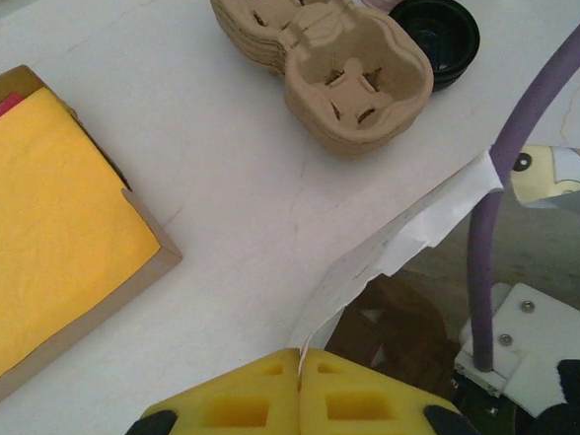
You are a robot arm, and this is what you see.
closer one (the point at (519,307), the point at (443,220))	the point at (443,220)
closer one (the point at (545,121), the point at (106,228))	the point at (106,228)
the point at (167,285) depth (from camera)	13.5 inches
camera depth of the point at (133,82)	15.4 inches
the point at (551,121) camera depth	15.4 inches
